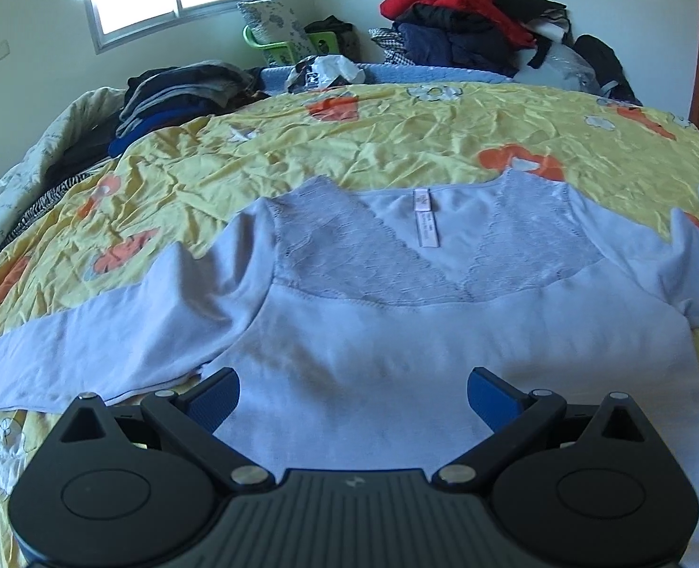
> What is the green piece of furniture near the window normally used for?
It is normally used for sitting on.
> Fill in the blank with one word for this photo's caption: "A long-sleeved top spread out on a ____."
Bed
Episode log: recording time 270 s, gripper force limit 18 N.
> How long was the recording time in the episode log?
270 s
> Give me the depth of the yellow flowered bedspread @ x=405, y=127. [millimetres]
418
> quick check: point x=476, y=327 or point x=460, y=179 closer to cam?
point x=476, y=327
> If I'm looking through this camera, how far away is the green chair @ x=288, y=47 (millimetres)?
1566
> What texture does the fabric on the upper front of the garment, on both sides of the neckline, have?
Lacy, with a raised pattern
